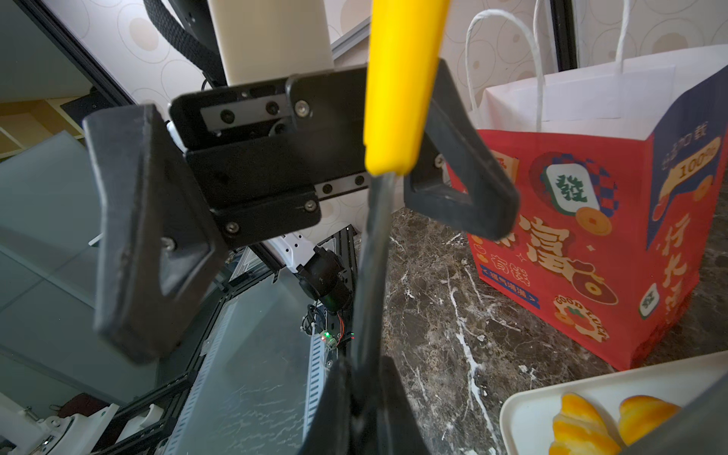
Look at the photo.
Operator: Of the two, the spot at (425, 327) and the spot at (639, 237), which is closest to the camera?
Robot: The spot at (639, 237)
Operator: How far is the spot at (339, 315) from where the picture was taken, in centimeters?
Robot: Approximately 55 centimeters
Operator: Find the distance between the spot at (619, 207) and the camera. Report lengths in centimeters.
Robot: Approximately 18 centimeters
Operator: What's the range from the camera to the spot at (385, 127), in centimeters?
Robot: Approximately 6 centimeters
Operator: What's the as-the-crow-flies distance from the spot at (619, 207) to the spot at (446, 143), in centimeters?
Robot: Approximately 18 centimeters
Operator: Which is closer to the camera if you compare the spot at (446, 143) and the spot at (158, 82)?
Robot: The spot at (446, 143)
